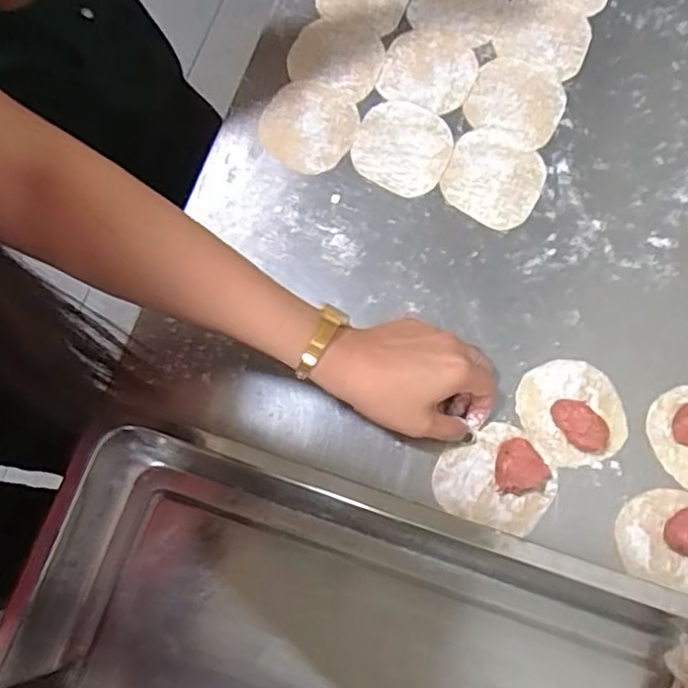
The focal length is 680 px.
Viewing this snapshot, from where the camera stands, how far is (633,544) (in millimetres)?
483

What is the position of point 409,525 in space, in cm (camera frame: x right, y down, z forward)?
(4.3, 11.9, 44.6)

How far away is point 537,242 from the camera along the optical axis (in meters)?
0.55

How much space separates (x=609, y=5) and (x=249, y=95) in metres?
0.33

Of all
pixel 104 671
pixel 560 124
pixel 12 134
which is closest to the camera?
pixel 12 134

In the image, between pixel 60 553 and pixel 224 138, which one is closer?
pixel 60 553

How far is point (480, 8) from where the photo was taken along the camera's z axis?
2.007 feet

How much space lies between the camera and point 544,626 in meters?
0.47

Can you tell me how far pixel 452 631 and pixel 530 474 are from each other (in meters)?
0.12

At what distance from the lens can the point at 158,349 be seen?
0.53m

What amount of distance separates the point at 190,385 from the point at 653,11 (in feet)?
1.69

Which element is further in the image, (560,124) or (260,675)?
(560,124)

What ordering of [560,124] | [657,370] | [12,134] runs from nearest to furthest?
[12,134], [657,370], [560,124]

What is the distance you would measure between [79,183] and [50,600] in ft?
0.90

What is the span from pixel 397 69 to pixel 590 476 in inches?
14.68

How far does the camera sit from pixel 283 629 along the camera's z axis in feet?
1.55

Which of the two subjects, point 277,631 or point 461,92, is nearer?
point 277,631

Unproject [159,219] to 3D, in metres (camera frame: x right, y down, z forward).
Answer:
(-0.109, -0.074, 0.403)

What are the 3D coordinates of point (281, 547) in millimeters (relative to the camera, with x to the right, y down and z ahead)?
(-45, 146, 488)

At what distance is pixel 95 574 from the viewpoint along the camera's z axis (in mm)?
471

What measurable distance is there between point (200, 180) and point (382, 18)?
22.0cm

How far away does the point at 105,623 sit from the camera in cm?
46.7

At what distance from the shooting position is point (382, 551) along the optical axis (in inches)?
19.01
